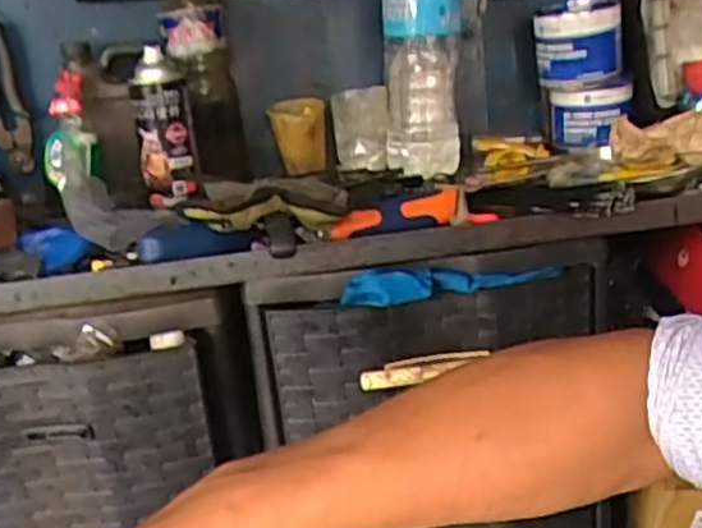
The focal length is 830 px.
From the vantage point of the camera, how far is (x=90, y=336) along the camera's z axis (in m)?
0.687

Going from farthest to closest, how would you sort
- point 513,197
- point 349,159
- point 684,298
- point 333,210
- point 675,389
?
point 349,159 → point 684,298 → point 513,197 → point 333,210 → point 675,389

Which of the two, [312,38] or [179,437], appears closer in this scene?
[179,437]

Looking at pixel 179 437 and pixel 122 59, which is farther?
pixel 122 59

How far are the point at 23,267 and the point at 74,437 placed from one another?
0.163 metres

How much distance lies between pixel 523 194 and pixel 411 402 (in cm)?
43.4

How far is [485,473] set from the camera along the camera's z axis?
1.211 feet

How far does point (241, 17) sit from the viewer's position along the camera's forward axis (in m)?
1.060

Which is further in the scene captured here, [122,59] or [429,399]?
[122,59]

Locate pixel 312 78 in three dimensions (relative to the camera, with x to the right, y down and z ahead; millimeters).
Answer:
(-51, -246, 1106)

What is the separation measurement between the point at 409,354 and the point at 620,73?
1.585ft

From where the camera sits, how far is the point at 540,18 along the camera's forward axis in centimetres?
100.5

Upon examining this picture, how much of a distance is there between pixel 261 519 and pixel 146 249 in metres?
0.393

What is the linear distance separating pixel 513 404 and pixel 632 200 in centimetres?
36.9

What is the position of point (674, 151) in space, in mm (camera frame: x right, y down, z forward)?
(308, -107, 789)

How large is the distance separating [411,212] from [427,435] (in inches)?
16.42

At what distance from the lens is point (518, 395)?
0.383 meters

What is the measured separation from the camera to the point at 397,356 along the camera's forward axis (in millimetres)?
740

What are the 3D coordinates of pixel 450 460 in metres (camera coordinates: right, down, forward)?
(0.044, 0.087, 0.365)

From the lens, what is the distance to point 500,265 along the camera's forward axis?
733 mm

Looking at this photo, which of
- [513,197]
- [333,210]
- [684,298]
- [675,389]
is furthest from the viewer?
[684,298]

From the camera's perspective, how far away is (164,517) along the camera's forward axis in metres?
0.337

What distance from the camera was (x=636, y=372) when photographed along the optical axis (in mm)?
383
